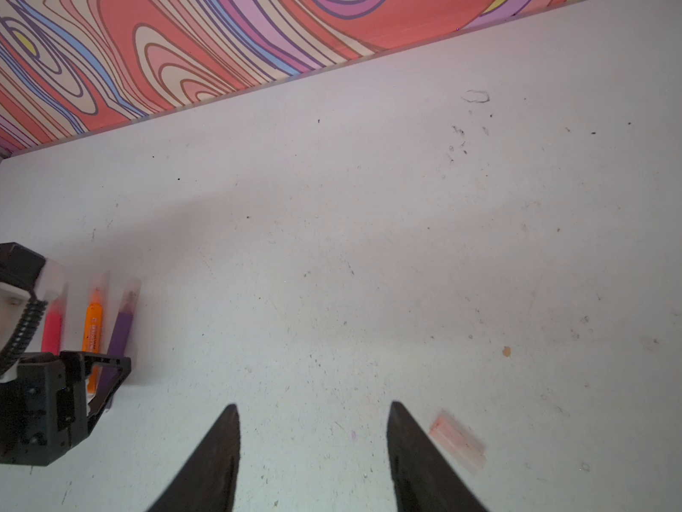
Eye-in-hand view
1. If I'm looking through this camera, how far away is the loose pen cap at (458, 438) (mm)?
Roughly 229 mm.
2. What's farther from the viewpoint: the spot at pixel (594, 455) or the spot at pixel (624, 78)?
The spot at pixel (624, 78).
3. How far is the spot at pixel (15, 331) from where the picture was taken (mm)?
Roughly 178 mm.
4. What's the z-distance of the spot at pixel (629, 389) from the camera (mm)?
Roughly 230 mm.
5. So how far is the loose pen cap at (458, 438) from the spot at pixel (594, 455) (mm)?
Roughly 84 mm.
